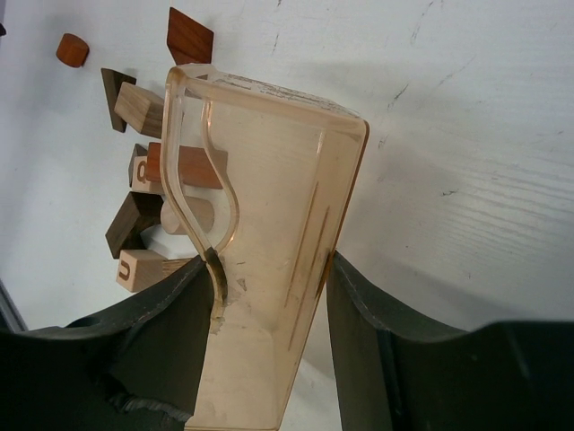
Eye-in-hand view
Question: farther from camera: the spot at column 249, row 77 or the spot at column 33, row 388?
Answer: the spot at column 249, row 77

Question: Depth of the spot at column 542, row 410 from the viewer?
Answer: roughly 1.1 in

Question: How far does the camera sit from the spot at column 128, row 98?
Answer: roughly 12.5 in

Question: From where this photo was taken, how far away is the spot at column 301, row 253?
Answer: roughly 5.2 in

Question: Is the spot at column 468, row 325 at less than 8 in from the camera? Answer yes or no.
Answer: yes

